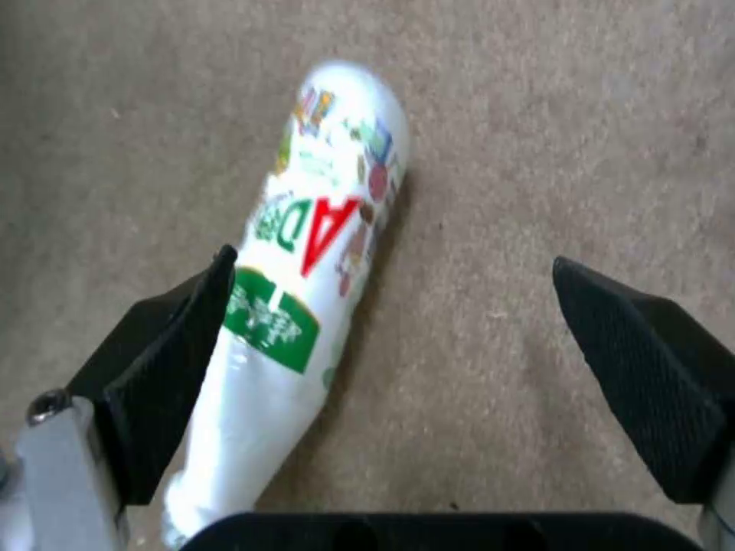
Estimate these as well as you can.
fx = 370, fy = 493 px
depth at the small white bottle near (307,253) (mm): 136
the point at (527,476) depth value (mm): 155
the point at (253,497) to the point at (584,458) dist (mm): 134
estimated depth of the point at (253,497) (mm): 139
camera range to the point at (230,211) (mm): 186
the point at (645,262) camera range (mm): 163
